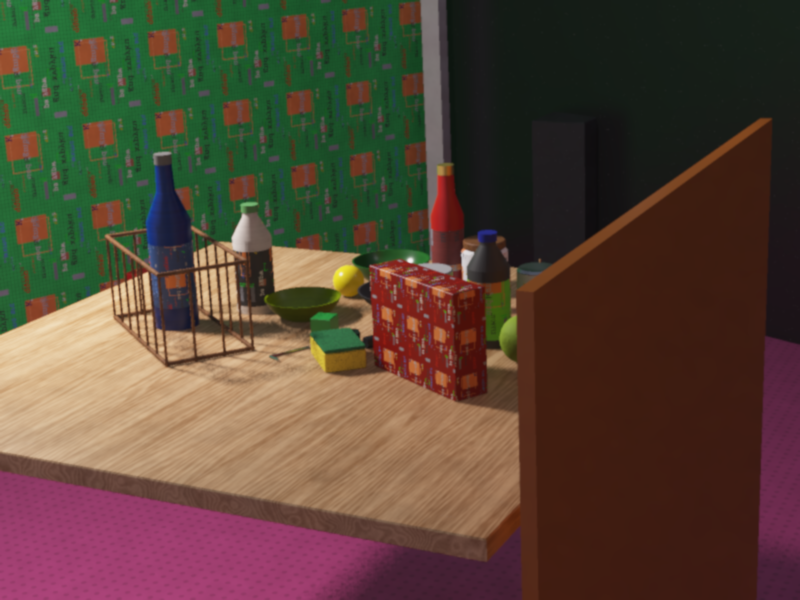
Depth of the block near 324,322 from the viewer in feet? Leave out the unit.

7.7

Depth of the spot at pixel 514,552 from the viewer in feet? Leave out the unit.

11.0

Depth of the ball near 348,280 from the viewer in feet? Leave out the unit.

8.4

